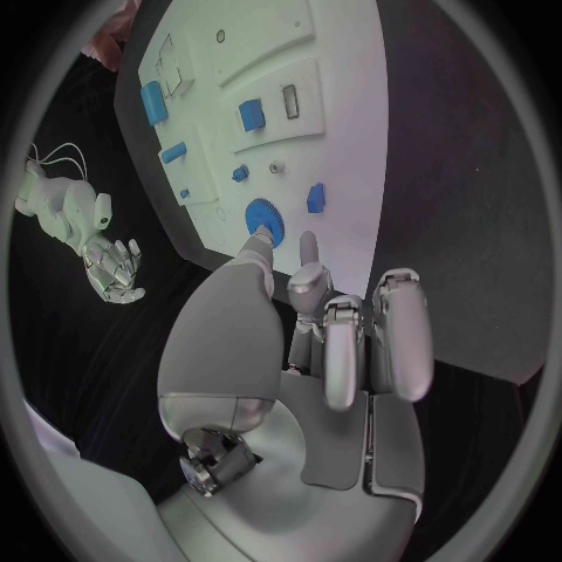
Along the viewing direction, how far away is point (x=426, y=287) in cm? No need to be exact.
15 cm
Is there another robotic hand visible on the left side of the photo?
Yes, there is
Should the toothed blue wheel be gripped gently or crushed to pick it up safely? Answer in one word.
Gently
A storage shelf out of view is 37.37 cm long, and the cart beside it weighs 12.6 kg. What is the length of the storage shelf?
37.37 cm
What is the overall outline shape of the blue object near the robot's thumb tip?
Round, with a toothed edge
